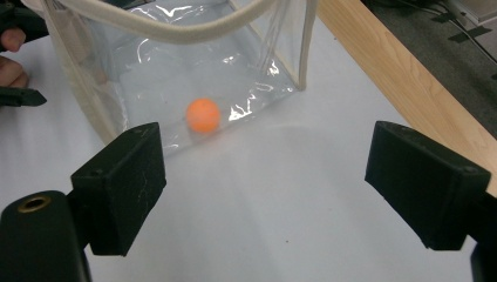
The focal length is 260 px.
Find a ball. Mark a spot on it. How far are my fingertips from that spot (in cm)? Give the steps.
Where the fingertips would meet: at (268, 155), depth ≈ 11.2 cm
Ball: at (203, 115), depth ≈ 32.4 cm
Forward = object depth − fingertip depth = 32.4 − 11.2 = 21.2 cm
Right of the fingertips ≈ -6.5 cm
Down from the fingertips ≈ -3.8 cm
Straight-line distance = √(forward² + right² + down²) = √(21.2² + (-6.5)² + (-3.8)²) = 22.5 cm
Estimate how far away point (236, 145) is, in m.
0.312
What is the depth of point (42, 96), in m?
0.266
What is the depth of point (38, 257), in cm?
5.0
